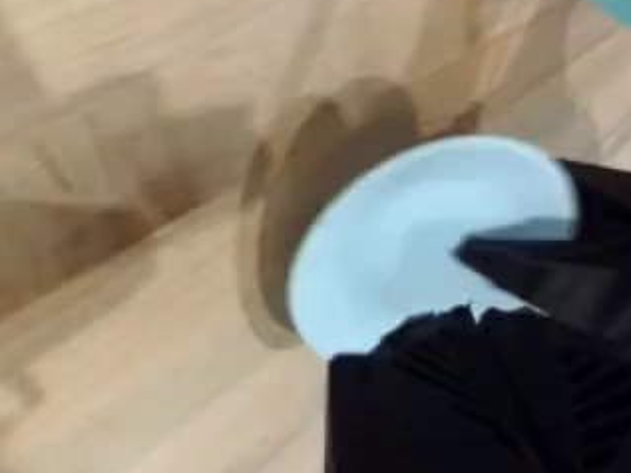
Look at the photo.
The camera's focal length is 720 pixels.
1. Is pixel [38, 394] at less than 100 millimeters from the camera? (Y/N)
N
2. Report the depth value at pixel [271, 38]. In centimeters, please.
Depth: 22.9 centimeters.
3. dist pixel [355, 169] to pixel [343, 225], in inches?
Around 1.7 inches, point to point.
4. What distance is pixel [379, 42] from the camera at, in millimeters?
About 273 millimeters from the camera.
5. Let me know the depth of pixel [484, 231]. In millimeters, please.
I'd say 284 millimeters.
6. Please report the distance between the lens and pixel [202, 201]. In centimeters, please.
I'd say 23.7 centimeters.
